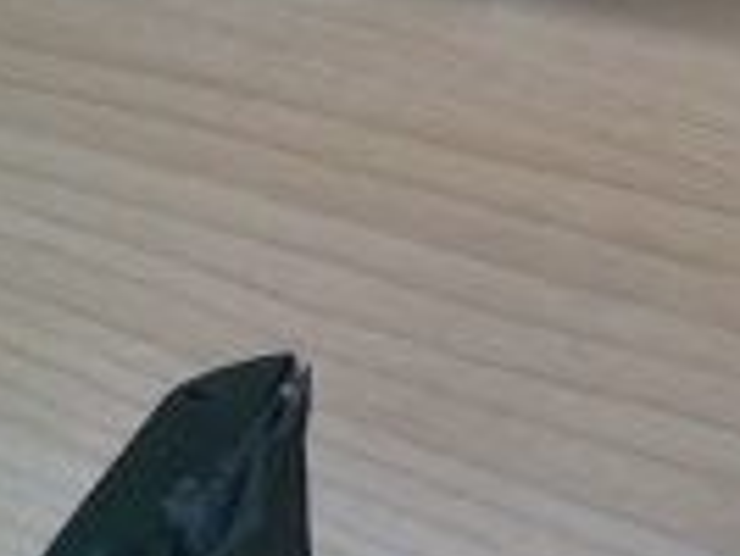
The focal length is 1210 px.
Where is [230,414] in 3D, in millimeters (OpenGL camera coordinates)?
(-10, -10, -88)

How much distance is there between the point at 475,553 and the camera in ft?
0.52

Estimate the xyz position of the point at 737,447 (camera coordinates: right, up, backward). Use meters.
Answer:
(0.050, -0.023, -0.159)

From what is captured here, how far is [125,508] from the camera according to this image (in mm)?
75

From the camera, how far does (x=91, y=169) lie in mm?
226

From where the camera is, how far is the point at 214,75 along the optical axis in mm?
237

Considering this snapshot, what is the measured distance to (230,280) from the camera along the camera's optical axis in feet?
0.66

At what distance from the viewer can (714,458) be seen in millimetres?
159

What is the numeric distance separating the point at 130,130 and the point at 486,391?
93 millimetres

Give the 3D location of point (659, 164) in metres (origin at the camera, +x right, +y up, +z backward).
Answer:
(0.048, 0.019, -0.197)

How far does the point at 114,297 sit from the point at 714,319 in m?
0.10

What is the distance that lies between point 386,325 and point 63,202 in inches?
2.70

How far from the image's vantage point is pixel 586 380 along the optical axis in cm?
17.2

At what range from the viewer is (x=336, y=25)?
240 millimetres

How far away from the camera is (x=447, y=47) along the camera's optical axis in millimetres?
228
